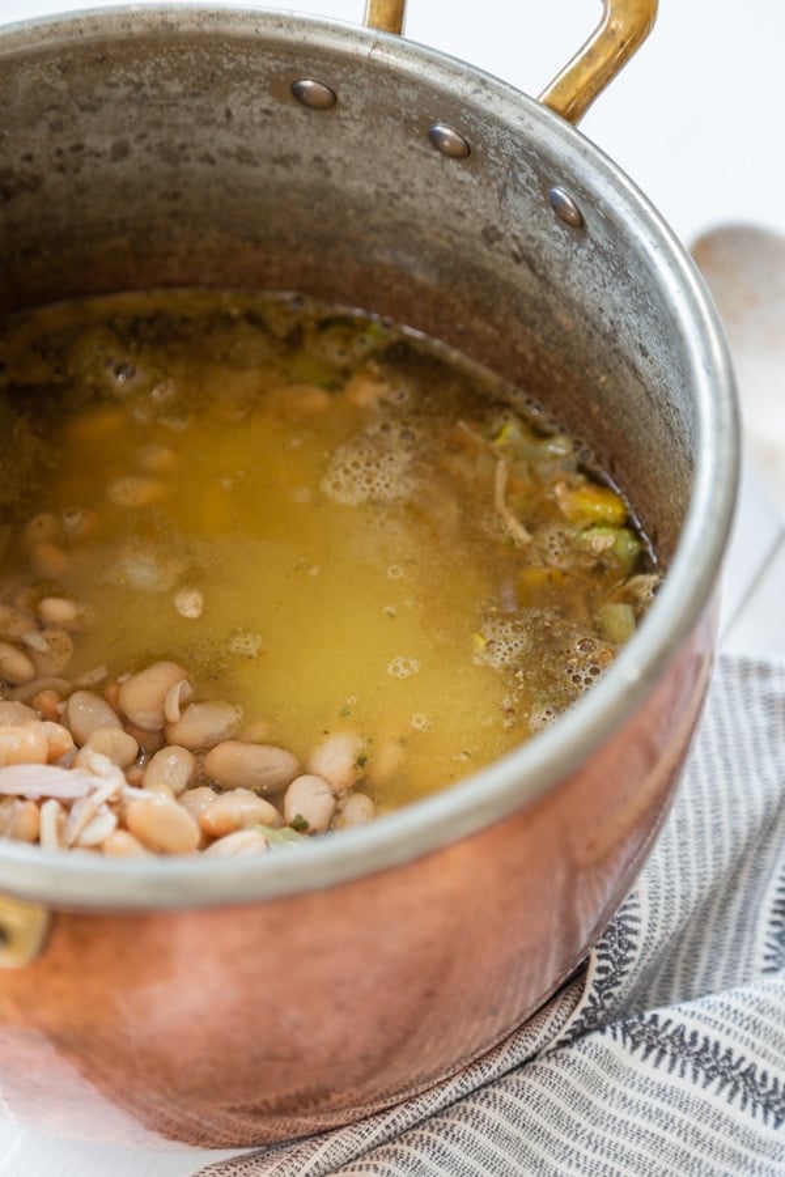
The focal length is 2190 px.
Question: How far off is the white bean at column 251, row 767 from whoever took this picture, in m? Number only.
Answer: 0.391

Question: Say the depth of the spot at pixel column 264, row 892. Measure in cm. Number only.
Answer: 29.3

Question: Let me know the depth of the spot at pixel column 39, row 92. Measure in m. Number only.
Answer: 0.409

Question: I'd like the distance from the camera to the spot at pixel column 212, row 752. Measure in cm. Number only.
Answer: 39.2

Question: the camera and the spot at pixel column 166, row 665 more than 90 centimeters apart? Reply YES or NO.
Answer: NO

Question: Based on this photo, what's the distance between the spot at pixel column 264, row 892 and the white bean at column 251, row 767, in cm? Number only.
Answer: 9.9

